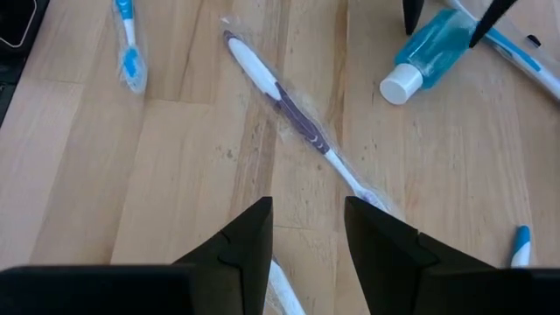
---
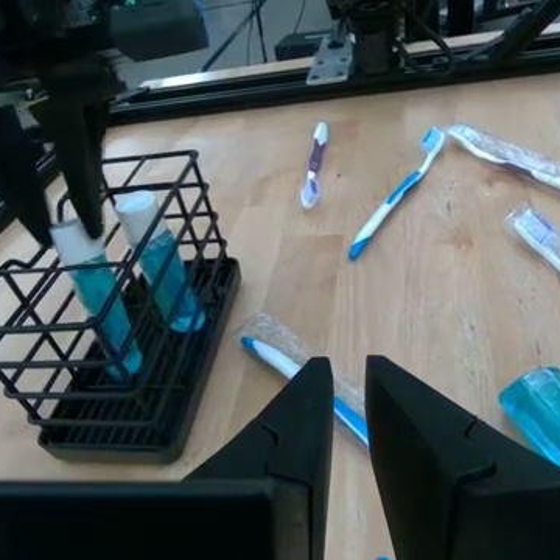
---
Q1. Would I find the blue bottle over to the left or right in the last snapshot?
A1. Left.

